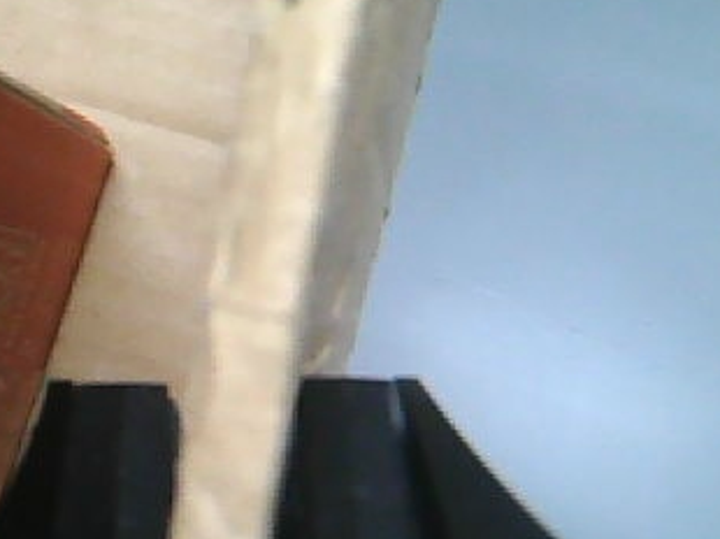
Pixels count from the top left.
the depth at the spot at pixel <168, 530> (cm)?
Approximately 9.6 centimeters.
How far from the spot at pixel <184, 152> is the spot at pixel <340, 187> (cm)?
Approximately 15.2 centimeters.
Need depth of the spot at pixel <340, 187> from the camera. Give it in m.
Approximately 0.122 meters.
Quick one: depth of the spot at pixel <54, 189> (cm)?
Approximately 24.2 centimeters.
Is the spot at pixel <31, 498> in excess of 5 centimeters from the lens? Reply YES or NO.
YES.
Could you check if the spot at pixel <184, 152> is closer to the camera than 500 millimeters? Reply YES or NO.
YES.
